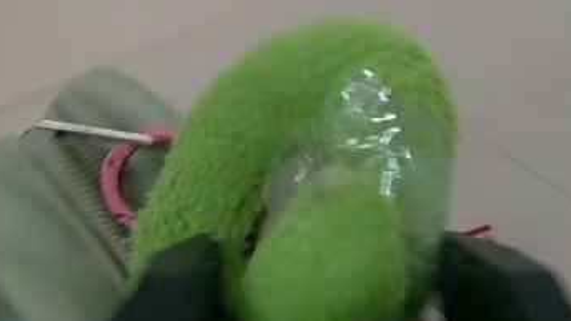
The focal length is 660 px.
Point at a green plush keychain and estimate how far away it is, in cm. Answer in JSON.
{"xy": [310, 160], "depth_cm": 9.5}
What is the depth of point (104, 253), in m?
0.13
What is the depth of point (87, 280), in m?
0.13
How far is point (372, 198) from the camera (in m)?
0.08
